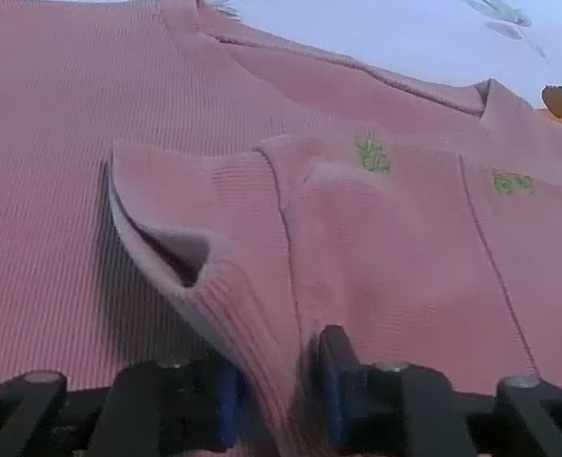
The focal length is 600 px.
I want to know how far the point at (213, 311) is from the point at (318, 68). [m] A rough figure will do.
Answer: 0.18 m.
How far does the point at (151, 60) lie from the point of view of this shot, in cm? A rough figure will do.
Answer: 24 cm.
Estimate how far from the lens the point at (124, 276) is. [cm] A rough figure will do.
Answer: 17 cm.
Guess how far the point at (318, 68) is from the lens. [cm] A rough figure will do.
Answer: 28 cm.
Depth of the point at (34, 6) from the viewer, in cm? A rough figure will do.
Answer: 25 cm.
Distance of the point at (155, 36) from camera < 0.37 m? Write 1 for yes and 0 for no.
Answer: 1
